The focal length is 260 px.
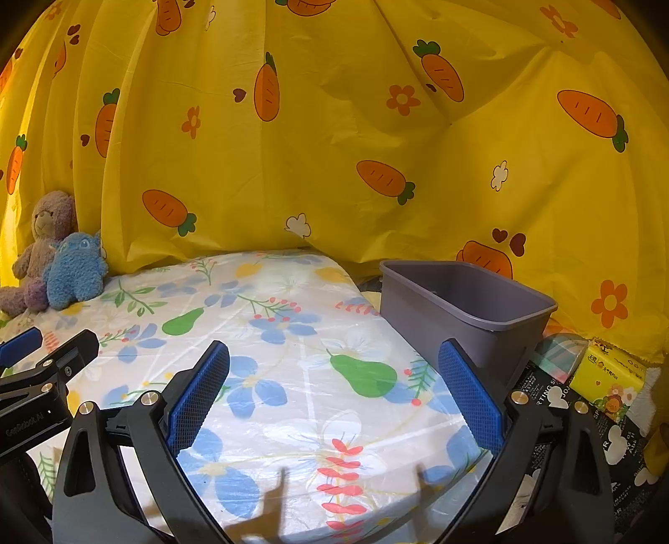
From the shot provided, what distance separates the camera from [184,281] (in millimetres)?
495

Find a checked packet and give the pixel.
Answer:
(560,352)

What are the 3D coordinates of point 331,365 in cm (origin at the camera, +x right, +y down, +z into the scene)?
(-0.2, 10.8, 29.2)

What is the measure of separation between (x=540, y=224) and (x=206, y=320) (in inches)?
25.18

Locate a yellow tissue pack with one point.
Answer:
(606, 377)

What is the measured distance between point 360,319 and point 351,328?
0.028 m

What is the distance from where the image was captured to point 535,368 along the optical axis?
343 mm

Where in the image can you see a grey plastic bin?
[464,310]

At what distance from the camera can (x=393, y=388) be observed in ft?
0.830

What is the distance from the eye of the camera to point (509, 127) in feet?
1.287

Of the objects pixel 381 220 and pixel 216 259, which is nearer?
pixel 216 259

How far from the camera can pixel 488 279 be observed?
0.424 m

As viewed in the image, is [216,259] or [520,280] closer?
[520,280]

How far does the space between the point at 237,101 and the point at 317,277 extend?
0.397 m

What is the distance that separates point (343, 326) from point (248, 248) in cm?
34.9

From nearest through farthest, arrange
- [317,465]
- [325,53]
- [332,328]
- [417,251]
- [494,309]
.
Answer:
1. [317,465]
2. [332,328]
3. [494,309]
4. [325,53]
5. [417,251]

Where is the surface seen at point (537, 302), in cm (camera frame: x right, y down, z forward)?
(33.4, 4.6, 32.3)

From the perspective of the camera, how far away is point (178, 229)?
1.887 feet

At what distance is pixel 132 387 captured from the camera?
0.217 meters

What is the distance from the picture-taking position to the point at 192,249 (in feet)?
1.947
